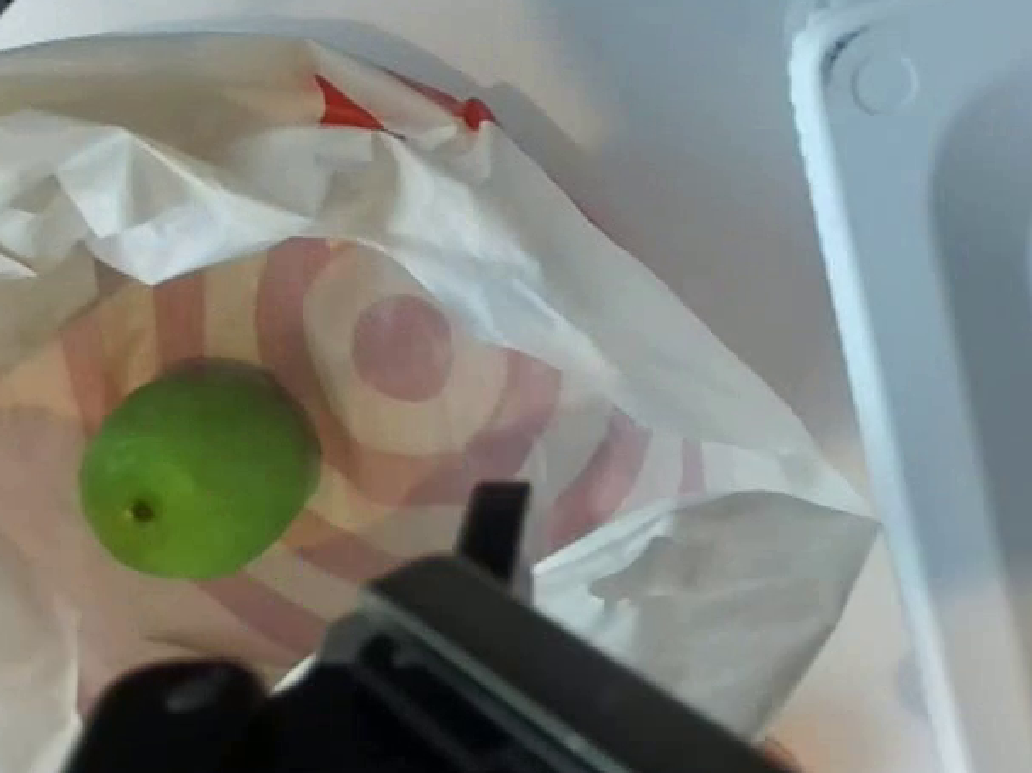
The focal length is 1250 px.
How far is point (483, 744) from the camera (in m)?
0.097
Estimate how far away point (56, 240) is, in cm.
36.5
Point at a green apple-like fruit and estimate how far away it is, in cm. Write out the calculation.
Pixel: (201, 454)
Opposite edges: (113, 555), (279, 389)
Size in the image = √((279 - 113)² + (555 - 389)²) = 235 px
Actual size ≈ 8.7 cm
Depth = focal length · actual size / size in the image = 1250 · 8.7 / 235 = 46.3 cm
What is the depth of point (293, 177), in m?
0.356
